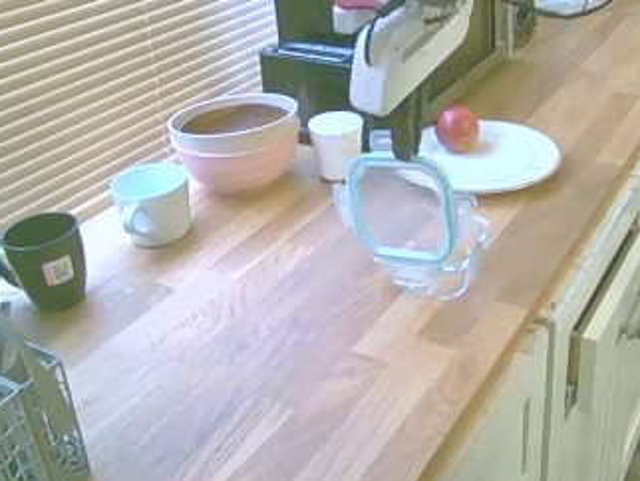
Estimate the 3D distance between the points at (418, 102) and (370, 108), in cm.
10.6
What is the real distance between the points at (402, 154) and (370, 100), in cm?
14.3
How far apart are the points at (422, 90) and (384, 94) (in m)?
0.108
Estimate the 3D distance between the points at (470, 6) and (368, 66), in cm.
18.2
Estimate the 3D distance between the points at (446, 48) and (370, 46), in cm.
14.6
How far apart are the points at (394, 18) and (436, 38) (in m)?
0.079
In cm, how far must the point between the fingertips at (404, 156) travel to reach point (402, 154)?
1.0
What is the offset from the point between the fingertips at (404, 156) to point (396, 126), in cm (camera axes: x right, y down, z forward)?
-0.9, -2.9, -3.2
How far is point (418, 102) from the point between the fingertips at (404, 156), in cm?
7.0
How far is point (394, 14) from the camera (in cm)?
68.0
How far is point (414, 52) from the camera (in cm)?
71.3
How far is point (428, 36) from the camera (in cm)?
73.4
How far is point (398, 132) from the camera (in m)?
0.795
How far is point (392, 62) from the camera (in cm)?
67.0
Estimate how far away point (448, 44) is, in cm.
78.2
